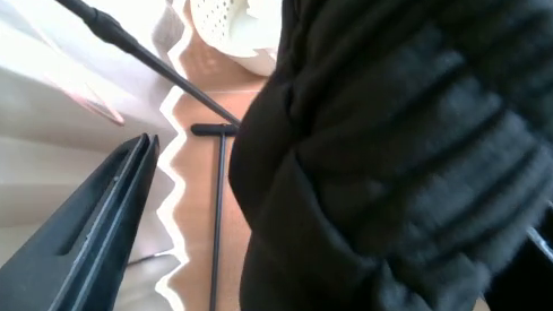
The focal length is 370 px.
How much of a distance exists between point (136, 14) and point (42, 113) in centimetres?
50.7

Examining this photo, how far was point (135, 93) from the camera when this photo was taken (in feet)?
3.78

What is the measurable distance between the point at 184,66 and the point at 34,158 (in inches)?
28.67

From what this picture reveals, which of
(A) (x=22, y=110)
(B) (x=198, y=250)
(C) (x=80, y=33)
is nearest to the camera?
(A) (x=22, y=110)

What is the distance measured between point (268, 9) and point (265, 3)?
0.082 feet

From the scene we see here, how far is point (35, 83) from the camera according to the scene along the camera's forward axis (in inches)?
27.96

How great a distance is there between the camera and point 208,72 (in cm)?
135.8

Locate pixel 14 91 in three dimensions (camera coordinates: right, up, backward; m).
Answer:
(-0.486, 0.120, -0.671)

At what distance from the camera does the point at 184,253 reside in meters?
1.29

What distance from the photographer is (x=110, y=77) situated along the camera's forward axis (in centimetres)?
102.2

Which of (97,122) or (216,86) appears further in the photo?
(216,86)

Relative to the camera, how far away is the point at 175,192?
1322 millimetres

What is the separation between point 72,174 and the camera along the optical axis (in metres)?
0.84

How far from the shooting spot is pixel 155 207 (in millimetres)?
1267

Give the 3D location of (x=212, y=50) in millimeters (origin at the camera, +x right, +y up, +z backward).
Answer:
(-238, 386, -1358)

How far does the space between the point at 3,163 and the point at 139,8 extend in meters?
0.66

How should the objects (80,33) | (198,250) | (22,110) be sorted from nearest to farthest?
(22,110), (80,33), (198,250)

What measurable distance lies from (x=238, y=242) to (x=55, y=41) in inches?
31.34

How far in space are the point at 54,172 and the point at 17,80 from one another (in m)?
0.21

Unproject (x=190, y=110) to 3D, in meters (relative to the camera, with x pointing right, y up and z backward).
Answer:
(-0.315, 0.166, -1.348)

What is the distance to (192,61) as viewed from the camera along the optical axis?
1.37 metres

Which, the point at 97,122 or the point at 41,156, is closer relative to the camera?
the point at 41,156

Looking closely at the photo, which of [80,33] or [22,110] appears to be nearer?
[22,110]
